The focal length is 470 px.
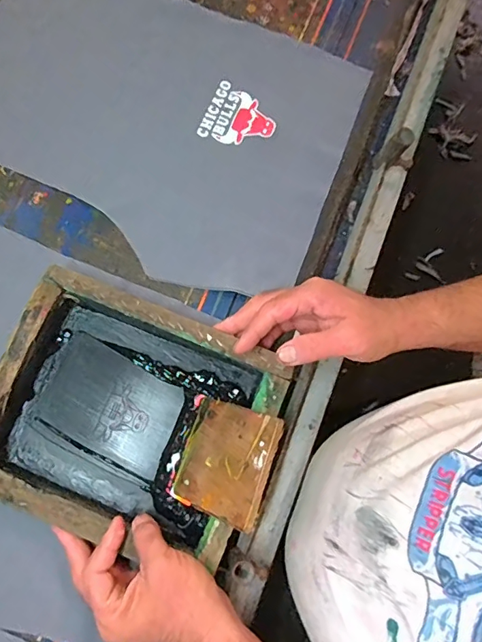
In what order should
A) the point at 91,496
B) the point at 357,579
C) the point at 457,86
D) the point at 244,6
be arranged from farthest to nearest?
1. the point at 457,86
2. the point at 244,6
3. the point at 91,496
4. the point at 357,579

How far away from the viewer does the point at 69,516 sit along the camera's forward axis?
404 mm

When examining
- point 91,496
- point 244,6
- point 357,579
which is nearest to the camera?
point 357,579

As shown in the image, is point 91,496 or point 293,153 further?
point 293,153

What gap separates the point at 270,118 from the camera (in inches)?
22.59

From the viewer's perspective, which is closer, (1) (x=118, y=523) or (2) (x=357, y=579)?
(2) (x=357, y=579)

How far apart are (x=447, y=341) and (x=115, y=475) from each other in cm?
34.0

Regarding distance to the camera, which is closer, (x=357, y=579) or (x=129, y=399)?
(x=357, y=579)

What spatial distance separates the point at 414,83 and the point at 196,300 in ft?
1.319

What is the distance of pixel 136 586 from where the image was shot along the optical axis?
1.218ft

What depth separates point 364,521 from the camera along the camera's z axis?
13.83 inches

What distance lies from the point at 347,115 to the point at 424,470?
0.432 metres

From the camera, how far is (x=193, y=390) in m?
0.483

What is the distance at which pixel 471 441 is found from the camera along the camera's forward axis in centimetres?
33.1

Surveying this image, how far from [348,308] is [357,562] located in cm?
19.7

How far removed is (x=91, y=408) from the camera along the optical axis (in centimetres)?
47.2

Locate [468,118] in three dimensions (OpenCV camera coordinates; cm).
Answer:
(76.3, -68.3, 168.5)

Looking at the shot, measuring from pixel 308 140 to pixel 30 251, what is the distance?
13.76 inches

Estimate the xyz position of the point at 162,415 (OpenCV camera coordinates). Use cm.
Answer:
(-8.3, 10.0, 47.9)

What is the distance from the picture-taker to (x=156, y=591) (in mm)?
363

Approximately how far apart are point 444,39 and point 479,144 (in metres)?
1.154

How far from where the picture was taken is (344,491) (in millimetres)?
383

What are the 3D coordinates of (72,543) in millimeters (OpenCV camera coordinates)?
(-153, 203, 404)
